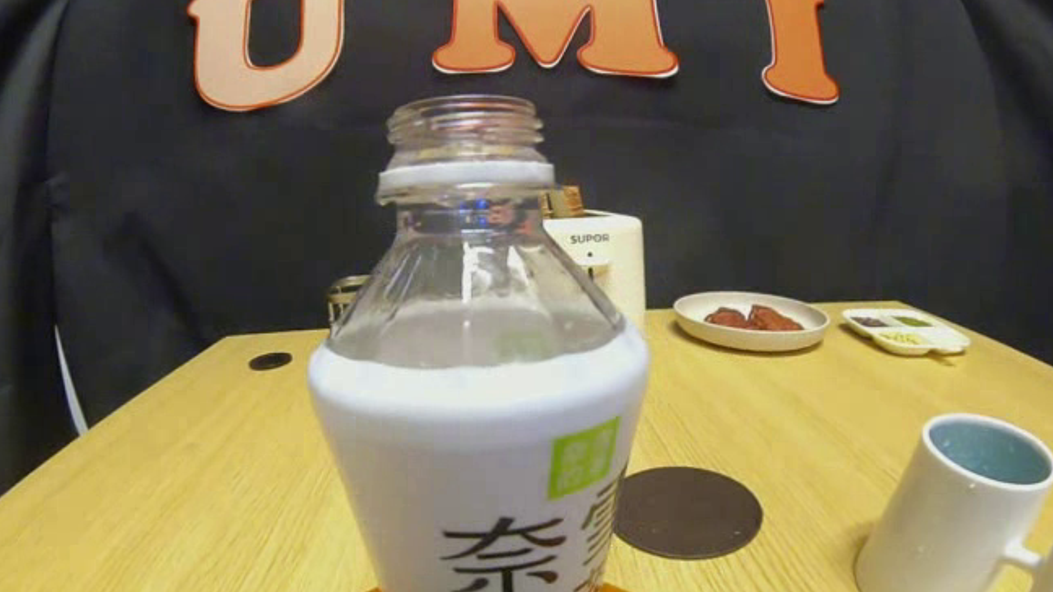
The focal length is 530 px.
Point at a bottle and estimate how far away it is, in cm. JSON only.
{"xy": [481, 361], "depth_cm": 7.5}
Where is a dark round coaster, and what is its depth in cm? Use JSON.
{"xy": [684, 508], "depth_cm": 26.5}
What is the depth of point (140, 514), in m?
0.279
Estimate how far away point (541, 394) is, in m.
0.074
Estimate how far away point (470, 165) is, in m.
0.079
